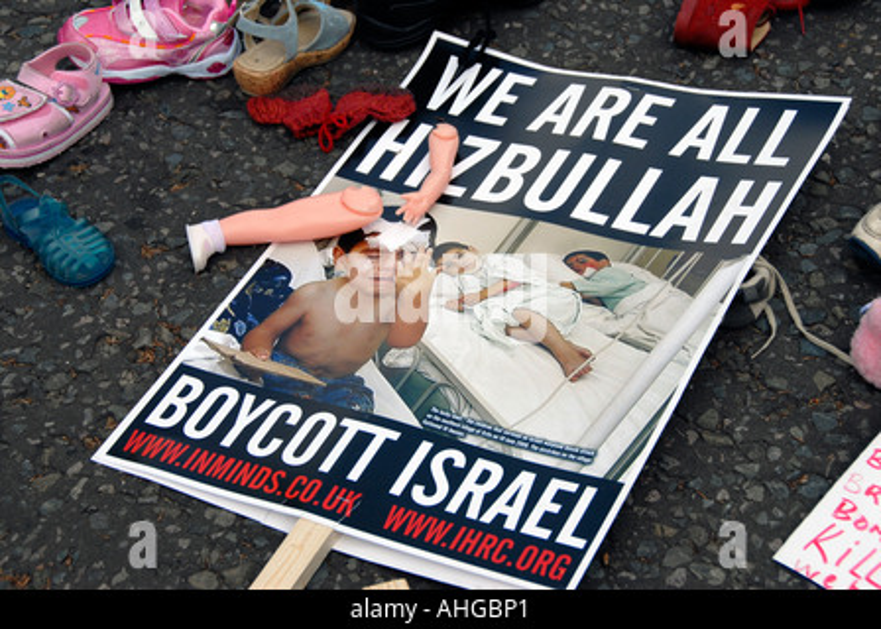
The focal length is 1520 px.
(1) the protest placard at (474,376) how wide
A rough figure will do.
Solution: Width-wise, the protest placard at (474,376) comes in at 0.3 meters.
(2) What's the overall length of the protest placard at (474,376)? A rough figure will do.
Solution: The true length of the protest placard at (474,376), not its pixel size, is 0.6 meters.
